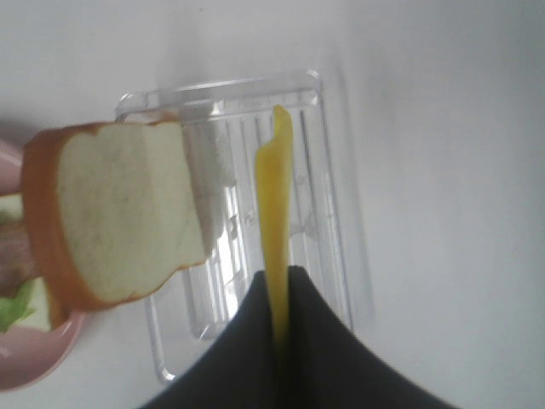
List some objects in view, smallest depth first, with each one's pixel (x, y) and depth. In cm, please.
1. bread slice: [111, 214], 21.8 cm
2. green lettuce: [4, 217], 31.7 cm
3. clear plastic tray: [225, 123], 31.8 cm
4. bread slice: [25, 298], 31.9 cm
5. green lettuce: [11, 309], 32.4 cm
6. pink bowl: [27, 356], 34.5 cm

